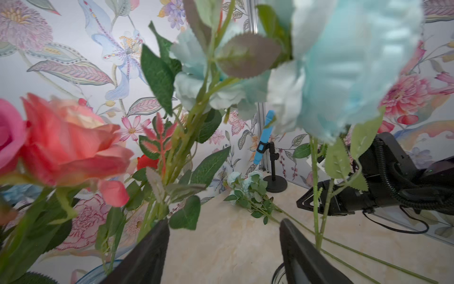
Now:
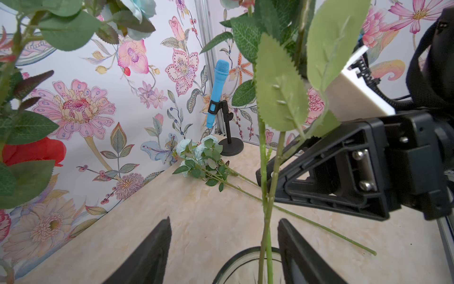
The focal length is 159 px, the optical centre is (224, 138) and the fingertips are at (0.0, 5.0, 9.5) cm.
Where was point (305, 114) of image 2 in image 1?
[348, 170]
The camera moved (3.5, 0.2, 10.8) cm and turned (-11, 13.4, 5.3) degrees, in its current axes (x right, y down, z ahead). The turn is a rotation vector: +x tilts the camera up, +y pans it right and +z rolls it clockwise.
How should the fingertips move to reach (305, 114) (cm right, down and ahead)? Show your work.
Match in image 1: (348, 170)
Lens distortion: small, but non-square pixels can throw off triangulation
Depth ≈ 8.9 cm
Right of the camera = (x - centre x) × depth / focal length = (305 - 224) × 8.9 / 159 = 4.5 cm
Down from the camera = (y - centre y) × depth / focal length = (114 - 138) × 8.9 / 159 = -1.3 cm
From the fingertips = (right, down, depth) - fingertips = (4.5, -1.3, 8.9) - (0.0, 5.0, 9.5) = (4.5, -6.3, -0.6) cm
Is that point where the fingertips would close? no
